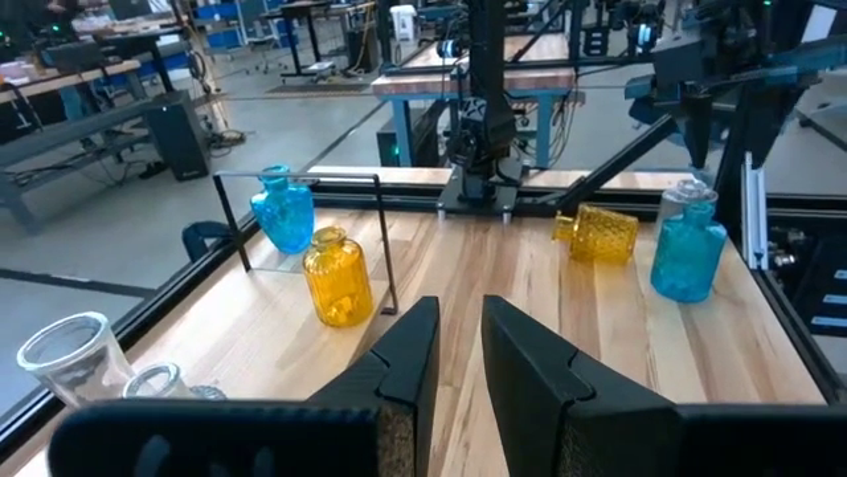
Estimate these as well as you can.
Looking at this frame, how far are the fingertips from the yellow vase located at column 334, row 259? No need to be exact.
13 in

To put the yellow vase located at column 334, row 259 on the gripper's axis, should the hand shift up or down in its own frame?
down

